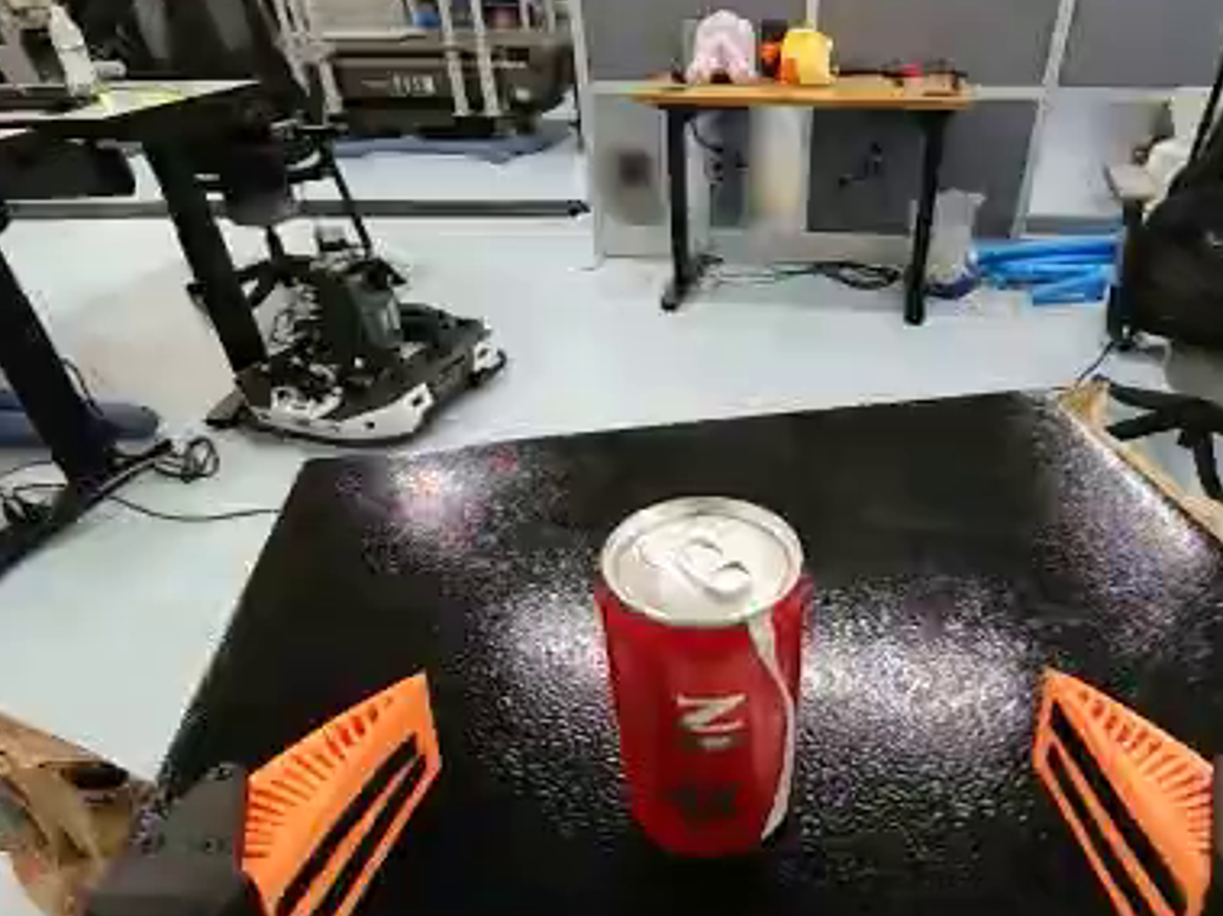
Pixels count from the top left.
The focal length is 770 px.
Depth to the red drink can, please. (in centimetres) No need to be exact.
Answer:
Approximately 20 cm.
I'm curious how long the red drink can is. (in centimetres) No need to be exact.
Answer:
Looks like 11 cm.
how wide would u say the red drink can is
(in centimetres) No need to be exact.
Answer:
roughly 5 cm
